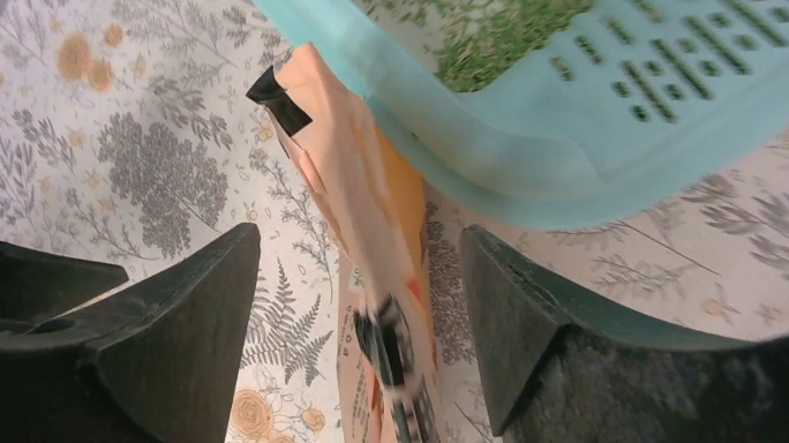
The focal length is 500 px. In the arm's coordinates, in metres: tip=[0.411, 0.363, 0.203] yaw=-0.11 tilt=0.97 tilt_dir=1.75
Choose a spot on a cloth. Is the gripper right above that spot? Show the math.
Cloth: pixel (113, 156)
Spot straight below the gripper: (367, 232)
Error right in the picture: about -0.325 m
Error up in the picture: about 0.045 m
Picture right, in the arm's axes = (cos(yaw), sin(yaw)) = (cos(-0.11), sin(-0.11)) = (0.994, -0.110)
Picture up, in the arm's axes = (-sin(yaw), cos(yaw)) = (0.110, 0.994)
Move = error right * picture right + error up * picture up = -0.325 * (0.994, -0.110) + 0.045 * (0.110, 0.994) = (-0.318, 0.080) m
Goal = tip + move = (0.411, 0.363) + (-0.318, 0.080) = (0.093, 0.443) m
Distance to move = sqrt((-0.318)^2 + 0.080^2) = 0.328 m
Lined up (within 0.02 m)? 0.328 >= 0.02, so no
